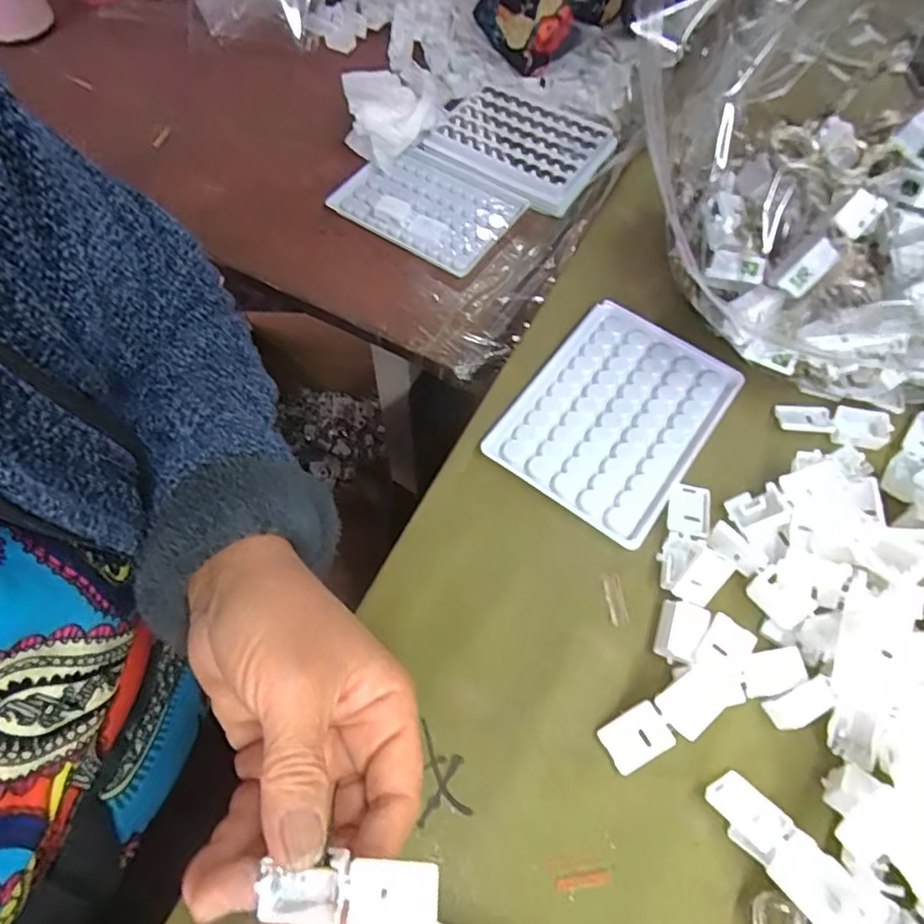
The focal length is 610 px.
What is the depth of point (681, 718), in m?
0.25
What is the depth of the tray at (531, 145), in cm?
48.2
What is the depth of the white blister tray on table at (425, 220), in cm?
46.7
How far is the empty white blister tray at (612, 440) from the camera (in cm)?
33.2
